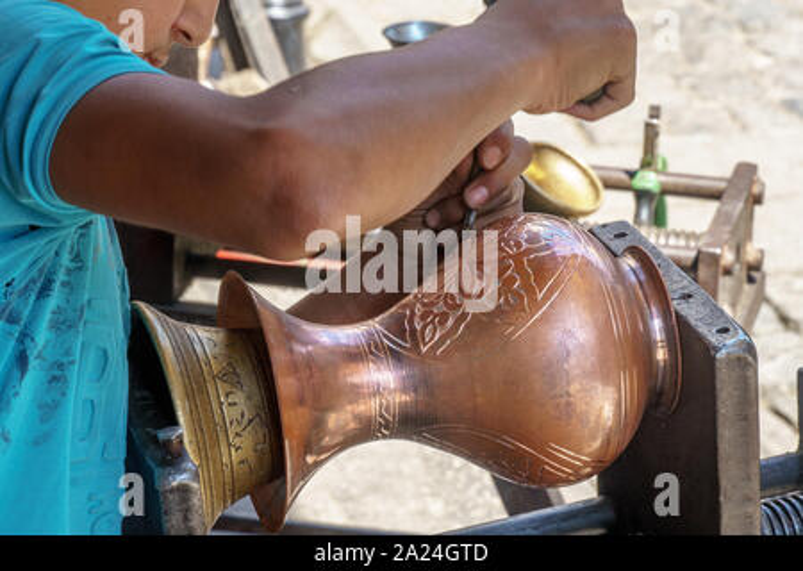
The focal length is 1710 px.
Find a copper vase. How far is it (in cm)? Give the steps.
Pixel: (430, 375)
Edges: (179, 413), (677, 332)
Size in the image = sqrt((677 - 179)^2 + (413 - 332)^2) = 505 px
Real size: about 31.3 cm
Depth = focal length * real size / size in the image = 1710 * 31.3 / 505 = 106.0 cm
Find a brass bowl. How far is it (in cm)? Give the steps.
Pixel: (561, 184)
Edges: (530, 165), (598, 207)
Size in the image = sqrt((598 - 530)^2 + (207 - 165)^2) = 80 px
Real size: about 8.3 cm
Depth = focal length * real size / size in the image = 1710 * 8.3 / 80 = 177.4 cm
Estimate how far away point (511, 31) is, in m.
0.943
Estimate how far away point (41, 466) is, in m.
0.970
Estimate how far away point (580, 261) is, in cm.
106.7
